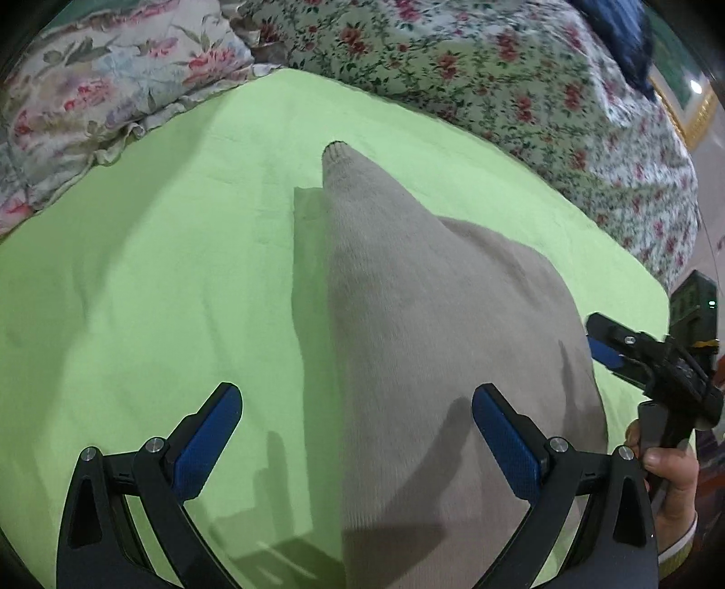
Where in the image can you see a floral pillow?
[104,91]

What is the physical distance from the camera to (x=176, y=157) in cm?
21.0

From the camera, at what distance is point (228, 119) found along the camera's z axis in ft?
0.789

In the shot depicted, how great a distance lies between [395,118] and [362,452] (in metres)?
0.384

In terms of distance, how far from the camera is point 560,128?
313 mm

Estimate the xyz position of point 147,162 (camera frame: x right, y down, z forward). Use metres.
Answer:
(-0.214, -0.142, 0.198)

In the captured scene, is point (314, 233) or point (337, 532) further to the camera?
point (314, 233)

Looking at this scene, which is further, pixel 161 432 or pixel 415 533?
pixel 161 432

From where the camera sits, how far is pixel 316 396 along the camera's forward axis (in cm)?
15.9

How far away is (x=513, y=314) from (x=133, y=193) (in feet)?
1.075

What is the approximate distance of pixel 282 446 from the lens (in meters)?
0.138

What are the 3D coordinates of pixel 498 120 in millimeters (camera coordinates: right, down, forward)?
(228, -297, 345)

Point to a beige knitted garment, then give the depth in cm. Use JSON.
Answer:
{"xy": [431, 326], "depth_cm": 13.7}

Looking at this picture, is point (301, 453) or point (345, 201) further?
point (345, 201)

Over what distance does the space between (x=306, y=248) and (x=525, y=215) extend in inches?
12.14

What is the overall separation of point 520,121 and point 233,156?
1.415 feet

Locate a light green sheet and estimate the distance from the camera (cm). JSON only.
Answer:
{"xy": [159, 272], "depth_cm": 16.2}

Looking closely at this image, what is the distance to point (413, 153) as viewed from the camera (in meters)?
0.297

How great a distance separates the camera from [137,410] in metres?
0.118

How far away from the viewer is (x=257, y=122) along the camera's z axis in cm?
24.8
